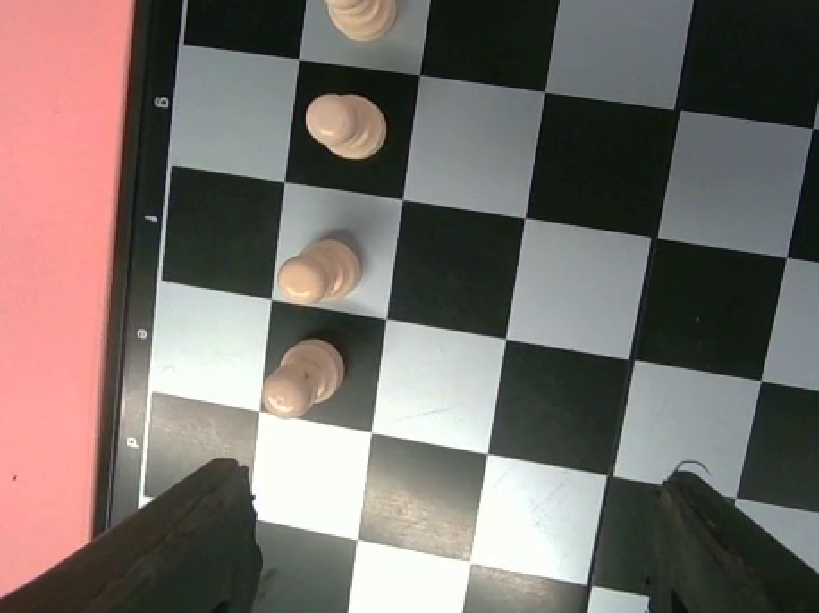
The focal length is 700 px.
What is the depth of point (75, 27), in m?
0.198
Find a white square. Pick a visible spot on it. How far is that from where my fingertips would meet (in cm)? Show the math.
Where the fingertips would meet: at (457, 506), depth ≈ 9.5 cm
White square: at (578, 290), depth ≈ 17.8 cm
Forward = object depth − fingertip depth = 17.8 − 9.5 = 8.3 cm
Right of the fingertips ≈ 3.1 cm
Down from the fingertips ≈ -2.6 cm
Distance = √(forward² + right² + down²) = √(8.3² + 3.1² + (-2.6)²) = 9.2 cm
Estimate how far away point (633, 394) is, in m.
0.179
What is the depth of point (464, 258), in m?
0.180
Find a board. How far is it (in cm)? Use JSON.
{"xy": [669, 201], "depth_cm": 17.3}
